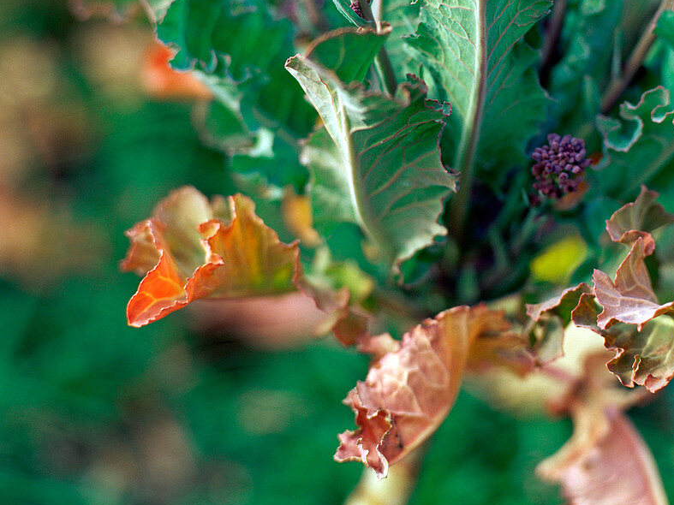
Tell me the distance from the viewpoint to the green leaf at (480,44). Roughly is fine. 470mm
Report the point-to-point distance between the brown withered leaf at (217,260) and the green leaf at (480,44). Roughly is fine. 153mm
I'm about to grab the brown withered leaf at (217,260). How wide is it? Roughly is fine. 50mm
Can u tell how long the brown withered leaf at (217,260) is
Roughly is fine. 107mm
